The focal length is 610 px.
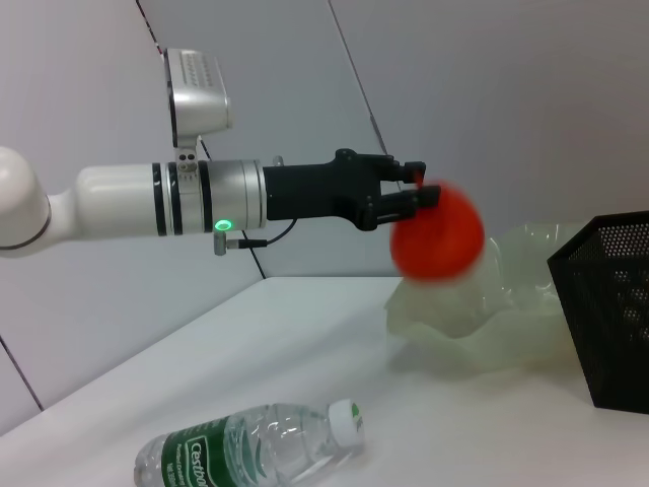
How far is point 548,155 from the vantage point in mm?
587

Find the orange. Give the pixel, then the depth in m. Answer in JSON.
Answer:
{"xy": [435, 233], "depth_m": 0.468}

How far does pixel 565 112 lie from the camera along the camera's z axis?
55.2 cm

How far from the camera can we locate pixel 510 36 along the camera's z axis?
0.552m

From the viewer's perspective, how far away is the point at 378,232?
821 mm

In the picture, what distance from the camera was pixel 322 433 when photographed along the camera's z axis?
453 millimetres

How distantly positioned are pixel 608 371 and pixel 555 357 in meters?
0.099

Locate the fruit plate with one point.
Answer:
(478, 316)

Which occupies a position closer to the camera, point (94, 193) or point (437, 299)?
point (94, 193)

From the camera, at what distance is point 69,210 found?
1.417 ft

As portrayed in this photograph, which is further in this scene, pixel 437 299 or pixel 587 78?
pixel 437 299

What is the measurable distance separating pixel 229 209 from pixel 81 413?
0.499 metres

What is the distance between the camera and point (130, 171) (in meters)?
0.437

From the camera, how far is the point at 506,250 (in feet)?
2.075

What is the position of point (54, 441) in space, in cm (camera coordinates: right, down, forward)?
(-33.1, 23.6, 74.2)

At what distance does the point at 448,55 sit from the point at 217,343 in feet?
1.613

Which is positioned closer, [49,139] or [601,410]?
[601,410]

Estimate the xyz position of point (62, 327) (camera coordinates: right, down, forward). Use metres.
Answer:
(-0.389, 0.119, 0.896)
